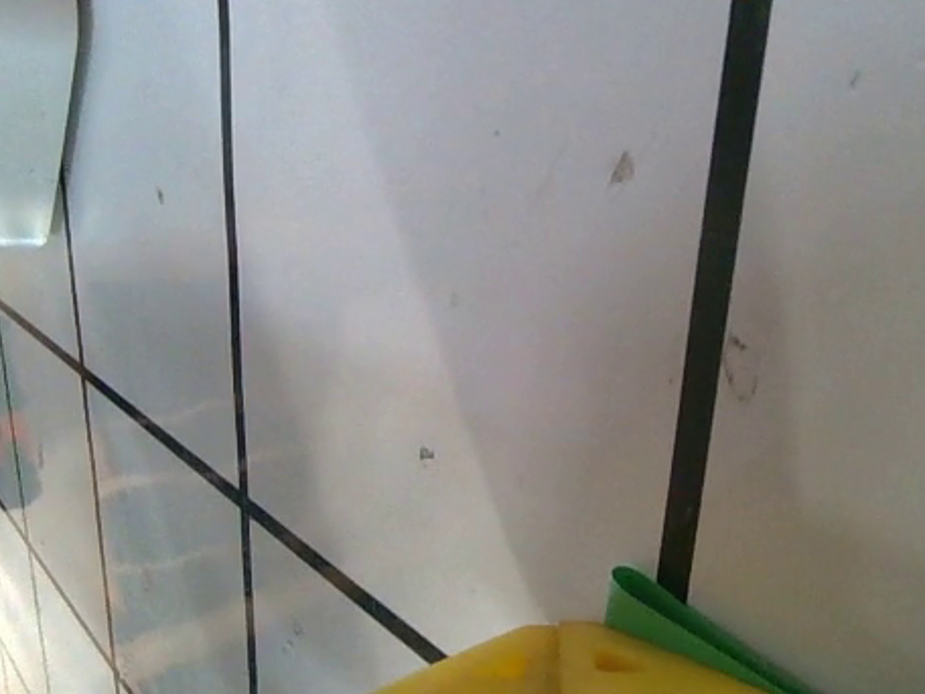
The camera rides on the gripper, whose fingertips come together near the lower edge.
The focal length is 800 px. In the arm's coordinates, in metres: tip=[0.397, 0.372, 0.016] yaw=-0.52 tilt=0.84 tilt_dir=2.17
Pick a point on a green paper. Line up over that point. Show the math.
Green paper: pixel (644, 609)
Where the gripper would land: (574, 657)
Error right in the image ≈ 0.012 m
Error up in the image ≈ 0.010 m
Image right, in the arm's axes = (cos(yaw), sin(yaw)) = (cos(-0.52), sin(-0.52)) = (0.868, -0.497)
Image up, in the arm's axes = (-sin(yaw), cos(yaw)) = (0.497, 0.868)
Move = error right · image right + error up · image up = 0.012 · (0.868, -0.497) + 0.010 · (0.497, 0.868) = (0.015, 0.003) m
Goal = tip + move = (0.397, 0.372) + (0.015, 0.003) = (0.412, 0.375) m
Length of the move = √(0.015² + 0.003²) = 0.015 m
Lined up already (within 0.02 m)? 0.015 < 0.02, so yes
